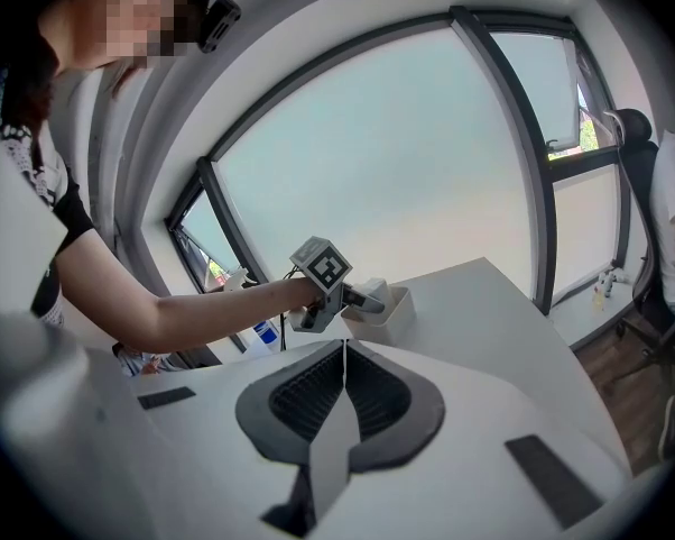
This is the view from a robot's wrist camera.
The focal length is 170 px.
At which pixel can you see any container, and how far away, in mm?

x=397, y=308, 301 millimetres

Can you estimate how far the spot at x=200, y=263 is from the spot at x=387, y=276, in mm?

Just about 1708 millimetres.

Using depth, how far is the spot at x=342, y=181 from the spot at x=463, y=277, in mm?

I'd say 650 millimetres.

